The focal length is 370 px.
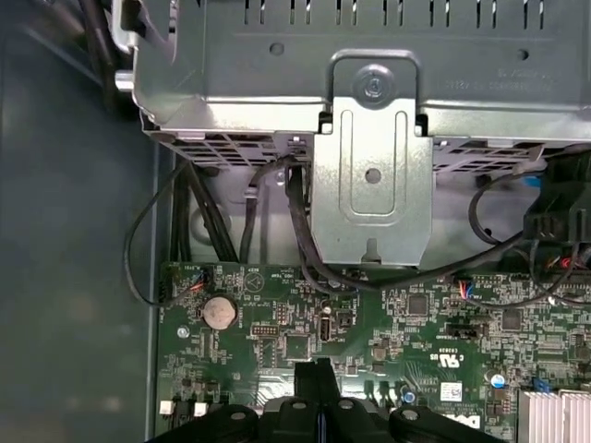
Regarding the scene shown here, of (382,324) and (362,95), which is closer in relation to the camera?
(362,95)

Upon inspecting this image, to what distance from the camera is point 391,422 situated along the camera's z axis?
0.332 feet

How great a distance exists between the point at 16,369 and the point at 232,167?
0.159 metres

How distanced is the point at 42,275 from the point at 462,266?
208 mm

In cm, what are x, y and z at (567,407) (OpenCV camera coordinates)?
(16.2, 10.8, 21.5)

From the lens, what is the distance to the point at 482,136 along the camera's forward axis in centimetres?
14.9

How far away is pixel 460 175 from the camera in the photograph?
0.238 m

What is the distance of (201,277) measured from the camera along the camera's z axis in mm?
214

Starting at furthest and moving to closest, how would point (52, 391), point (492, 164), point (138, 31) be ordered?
point (492, 164)
point (52, 391)
point (138, 31)

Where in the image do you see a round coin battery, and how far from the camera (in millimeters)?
(219,313), 225 millimeters

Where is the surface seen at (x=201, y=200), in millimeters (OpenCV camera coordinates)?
(-60, -16, 240)

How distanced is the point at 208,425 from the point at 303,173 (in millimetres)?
112

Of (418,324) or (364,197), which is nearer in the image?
(364,197)

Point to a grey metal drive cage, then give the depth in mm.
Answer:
[369,166], 148 mm

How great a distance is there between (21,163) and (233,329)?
0.493 ft

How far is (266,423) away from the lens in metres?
0.099

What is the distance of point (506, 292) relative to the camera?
0.225 metres

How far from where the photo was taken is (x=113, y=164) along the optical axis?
0.178 meters

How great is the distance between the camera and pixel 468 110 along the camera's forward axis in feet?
0.487
